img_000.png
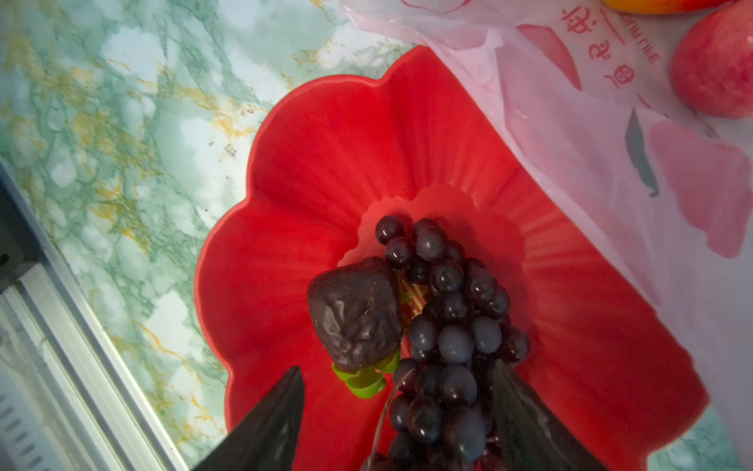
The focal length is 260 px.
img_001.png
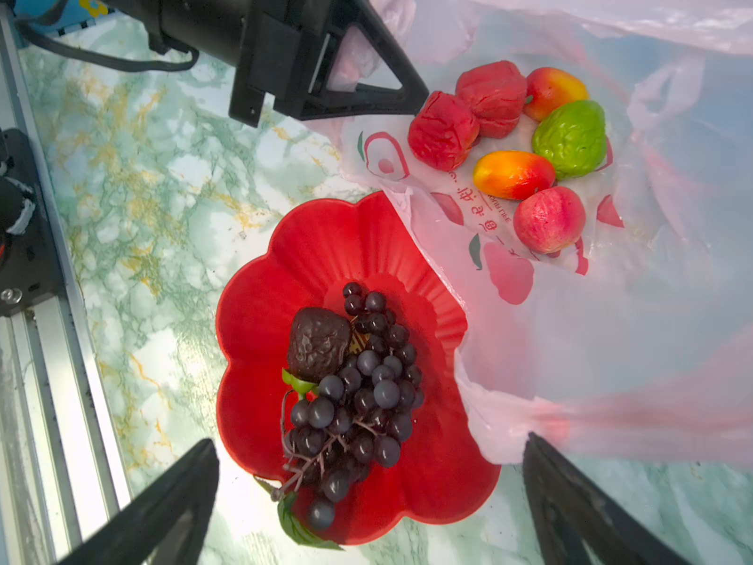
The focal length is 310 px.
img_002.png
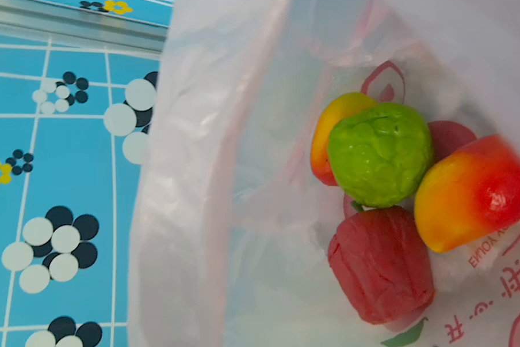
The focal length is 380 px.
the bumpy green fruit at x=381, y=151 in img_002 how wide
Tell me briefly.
The bumpy green fruit at x=381, y=151 in img_002: about 2.8 in.

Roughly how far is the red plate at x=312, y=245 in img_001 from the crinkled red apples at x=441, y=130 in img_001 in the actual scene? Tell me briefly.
Around 6.5 in, point to point.

